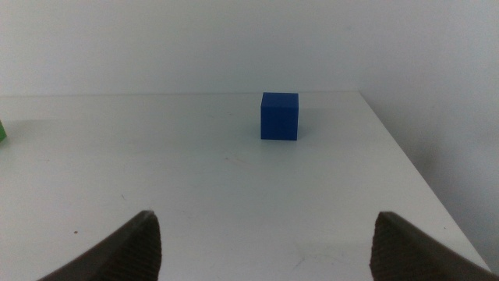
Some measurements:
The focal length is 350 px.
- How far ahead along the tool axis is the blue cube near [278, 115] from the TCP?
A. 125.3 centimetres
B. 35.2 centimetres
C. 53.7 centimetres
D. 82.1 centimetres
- B
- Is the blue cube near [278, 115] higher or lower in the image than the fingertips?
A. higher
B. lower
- A
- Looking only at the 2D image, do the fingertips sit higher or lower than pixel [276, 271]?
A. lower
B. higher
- B
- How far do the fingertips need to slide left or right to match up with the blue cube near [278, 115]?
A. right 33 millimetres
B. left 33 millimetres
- A
